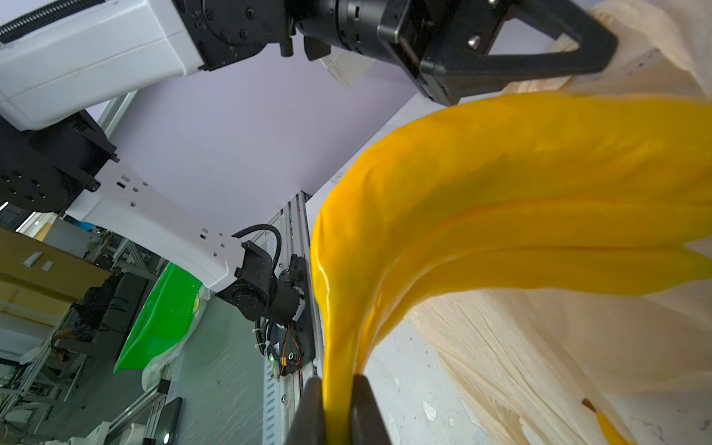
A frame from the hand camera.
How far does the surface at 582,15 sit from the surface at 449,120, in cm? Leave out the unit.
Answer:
11.5
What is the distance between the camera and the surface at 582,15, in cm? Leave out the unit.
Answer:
15.4
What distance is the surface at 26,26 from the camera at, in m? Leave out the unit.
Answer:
0.205
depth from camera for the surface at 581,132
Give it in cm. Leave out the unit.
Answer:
9.9
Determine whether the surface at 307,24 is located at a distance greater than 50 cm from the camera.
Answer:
Nope.
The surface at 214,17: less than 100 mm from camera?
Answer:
Nope.
